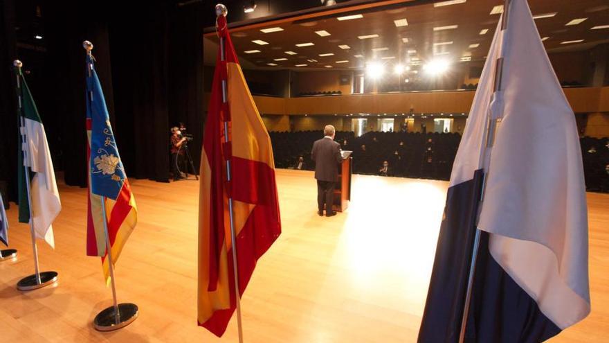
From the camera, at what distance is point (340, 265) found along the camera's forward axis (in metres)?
3.23

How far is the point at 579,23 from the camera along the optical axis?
29.8ft

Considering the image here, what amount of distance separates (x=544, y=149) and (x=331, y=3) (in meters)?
5.23

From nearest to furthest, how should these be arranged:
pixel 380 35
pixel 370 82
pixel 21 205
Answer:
pixel 21 205, pixel 380 35, pixel 370 82

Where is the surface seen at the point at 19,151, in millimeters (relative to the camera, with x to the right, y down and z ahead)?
(-2574, -181, 2812)

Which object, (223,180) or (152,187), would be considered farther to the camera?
(152,187)

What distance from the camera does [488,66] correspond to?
3.95 feet

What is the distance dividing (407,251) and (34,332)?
133 inches

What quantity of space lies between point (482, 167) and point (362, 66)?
1679 cm

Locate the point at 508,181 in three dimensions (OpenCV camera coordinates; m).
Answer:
(0.67, 0.03, 1.03)

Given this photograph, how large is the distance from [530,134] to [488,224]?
0.32 m

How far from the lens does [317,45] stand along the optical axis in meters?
11.9

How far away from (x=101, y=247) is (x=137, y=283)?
71 cm

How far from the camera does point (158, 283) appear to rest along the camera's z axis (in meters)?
2.84

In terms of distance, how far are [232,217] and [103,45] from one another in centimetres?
719

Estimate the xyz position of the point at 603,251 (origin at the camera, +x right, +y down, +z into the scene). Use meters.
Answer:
(3.52, 0.94, 3.66)

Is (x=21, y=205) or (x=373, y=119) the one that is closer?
(x=21, y=205)

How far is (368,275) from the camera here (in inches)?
119

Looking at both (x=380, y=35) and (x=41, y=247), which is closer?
(x=41, y=247)

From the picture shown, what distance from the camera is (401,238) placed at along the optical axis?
159 inches

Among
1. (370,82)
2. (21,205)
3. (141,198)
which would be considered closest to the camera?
(21,205)

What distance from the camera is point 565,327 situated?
1.09m

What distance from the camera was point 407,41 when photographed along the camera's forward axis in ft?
36.3
